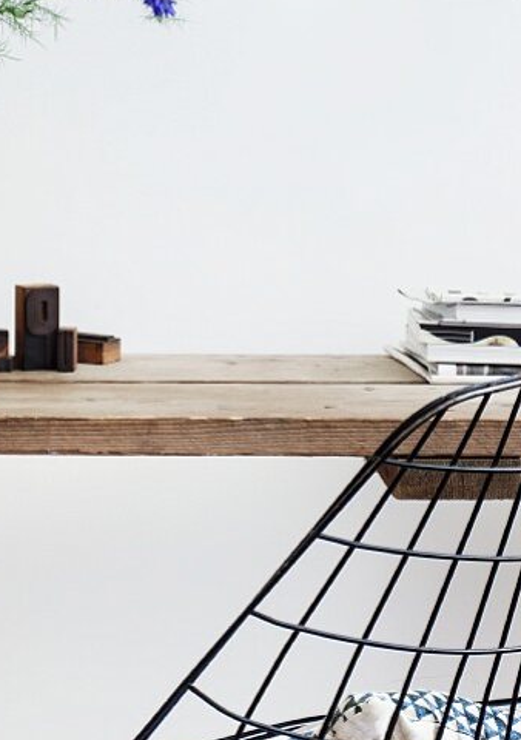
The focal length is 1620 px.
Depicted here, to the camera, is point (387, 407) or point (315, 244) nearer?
point (387, 407)

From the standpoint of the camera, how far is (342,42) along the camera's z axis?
206 centimetres

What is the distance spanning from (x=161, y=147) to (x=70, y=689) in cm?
69

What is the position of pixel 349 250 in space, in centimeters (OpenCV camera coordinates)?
(11, -15, 209)

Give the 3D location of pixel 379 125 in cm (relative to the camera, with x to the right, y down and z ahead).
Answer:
(15, -31, 208)

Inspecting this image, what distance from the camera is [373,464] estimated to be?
3.90 feet

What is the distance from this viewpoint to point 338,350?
2.09 m

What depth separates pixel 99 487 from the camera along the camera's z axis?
2064 millimetres

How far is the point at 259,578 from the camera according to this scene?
2.08 m

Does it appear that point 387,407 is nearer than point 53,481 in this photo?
Yes

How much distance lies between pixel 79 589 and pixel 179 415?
650 mm

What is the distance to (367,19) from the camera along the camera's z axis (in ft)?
6.75

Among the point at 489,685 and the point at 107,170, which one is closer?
the point at 489,685

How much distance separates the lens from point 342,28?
206 cm

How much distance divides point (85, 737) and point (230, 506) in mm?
337

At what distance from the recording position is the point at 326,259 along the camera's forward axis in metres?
2.09

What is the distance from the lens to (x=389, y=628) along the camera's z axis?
2.10 meters

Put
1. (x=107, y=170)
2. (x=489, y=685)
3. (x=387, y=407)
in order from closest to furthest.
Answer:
(x=489, y=685)
(x=387, y=407)
(x=107, y=170)

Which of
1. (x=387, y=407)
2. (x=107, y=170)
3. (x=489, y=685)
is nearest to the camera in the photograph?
(x=489, y=685)

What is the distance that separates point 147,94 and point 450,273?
453 mm

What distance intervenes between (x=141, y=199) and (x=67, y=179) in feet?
0.32

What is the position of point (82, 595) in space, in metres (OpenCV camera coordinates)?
(-0.22, 0.28, 2.06)

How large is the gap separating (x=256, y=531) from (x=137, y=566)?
16 centimetres
